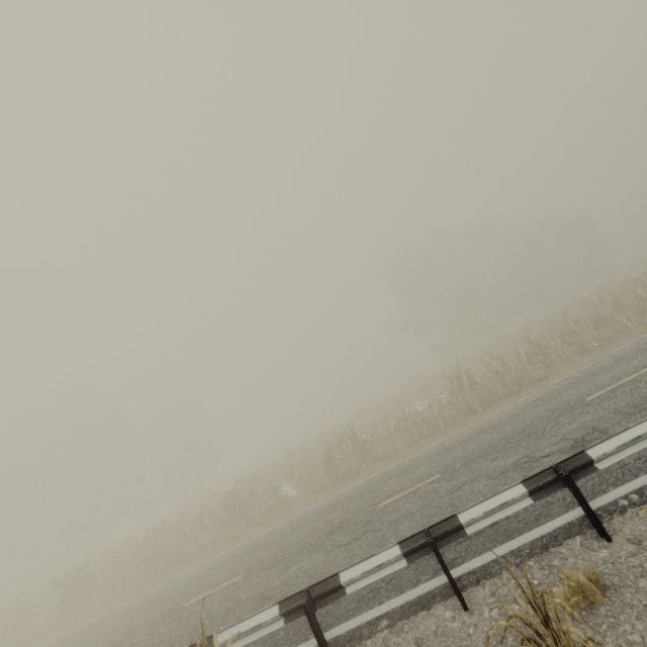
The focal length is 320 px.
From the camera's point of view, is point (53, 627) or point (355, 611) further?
point (53, 627)

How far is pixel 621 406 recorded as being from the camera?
22.4 ft

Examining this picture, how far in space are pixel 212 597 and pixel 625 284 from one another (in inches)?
1002

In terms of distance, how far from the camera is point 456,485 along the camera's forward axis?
723cm

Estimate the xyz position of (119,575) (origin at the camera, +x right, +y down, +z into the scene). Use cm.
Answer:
(-973, 1204, 1545)

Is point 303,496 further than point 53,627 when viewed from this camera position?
No

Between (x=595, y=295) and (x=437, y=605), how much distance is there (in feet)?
73.2

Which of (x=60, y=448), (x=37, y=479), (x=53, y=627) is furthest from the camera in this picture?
(x=60, y=448)

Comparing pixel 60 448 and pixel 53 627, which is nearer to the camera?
pixel 53 627

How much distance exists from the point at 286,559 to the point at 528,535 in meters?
5.89

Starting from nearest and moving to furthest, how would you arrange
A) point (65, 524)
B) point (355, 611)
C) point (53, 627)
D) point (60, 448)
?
1. point (355, 611)
2. point (53, 627)
3. point (65, 524)
4. point (60, 448)

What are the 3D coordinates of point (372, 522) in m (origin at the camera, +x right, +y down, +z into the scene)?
(1.16, 4.69, 7.64)

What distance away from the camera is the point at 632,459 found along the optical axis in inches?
201

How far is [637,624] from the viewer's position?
10.1ft

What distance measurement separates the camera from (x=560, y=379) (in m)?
11.5

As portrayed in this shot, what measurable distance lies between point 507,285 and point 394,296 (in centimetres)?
1551
